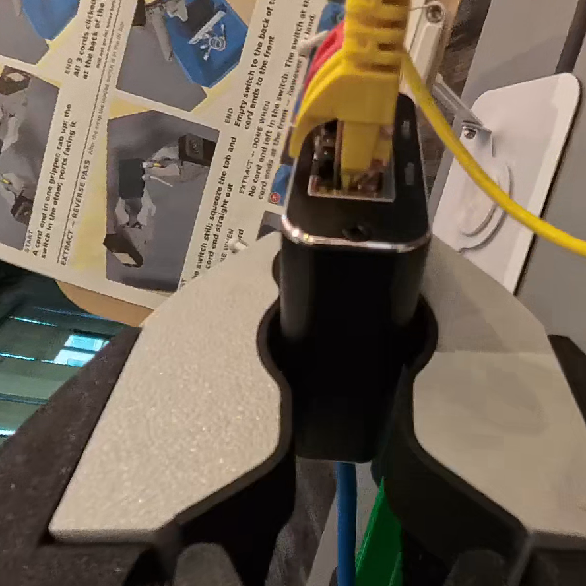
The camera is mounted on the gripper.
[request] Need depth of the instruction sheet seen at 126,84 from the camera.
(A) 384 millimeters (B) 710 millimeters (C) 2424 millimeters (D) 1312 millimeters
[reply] (A) 384 millimeters
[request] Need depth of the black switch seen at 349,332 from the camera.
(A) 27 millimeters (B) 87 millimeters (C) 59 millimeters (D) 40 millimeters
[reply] (B) 87 millimeters
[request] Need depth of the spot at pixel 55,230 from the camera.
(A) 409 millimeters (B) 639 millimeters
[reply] (A) 409 millimeters
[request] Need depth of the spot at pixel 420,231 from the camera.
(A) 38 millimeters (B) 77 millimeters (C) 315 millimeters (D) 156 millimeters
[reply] (B) 77 millimeters
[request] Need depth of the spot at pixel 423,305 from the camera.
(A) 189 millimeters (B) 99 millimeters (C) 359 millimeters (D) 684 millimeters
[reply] (B) 99 millimeters
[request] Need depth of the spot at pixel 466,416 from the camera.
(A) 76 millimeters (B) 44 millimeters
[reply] (A) 76 millimeters
